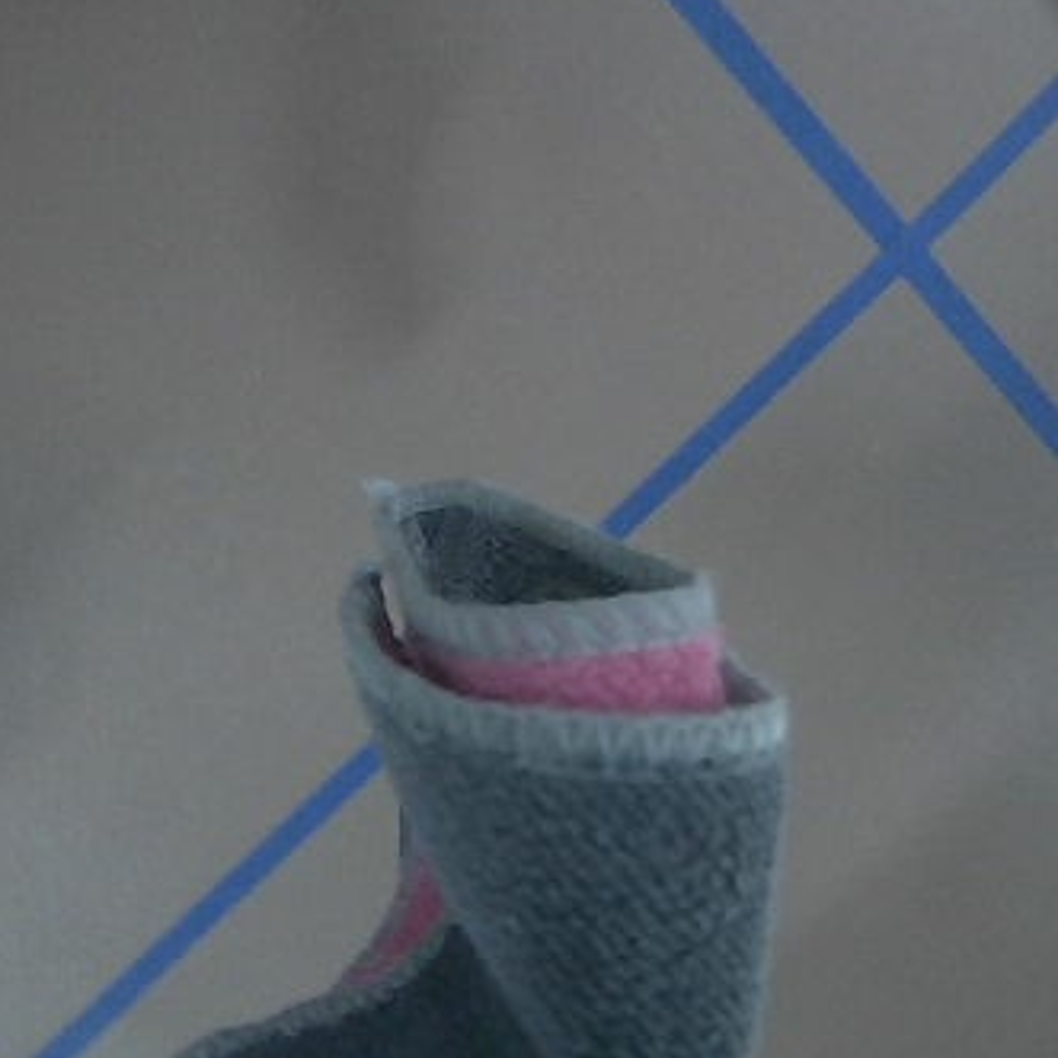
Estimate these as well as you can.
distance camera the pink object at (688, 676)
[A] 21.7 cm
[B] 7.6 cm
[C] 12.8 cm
C
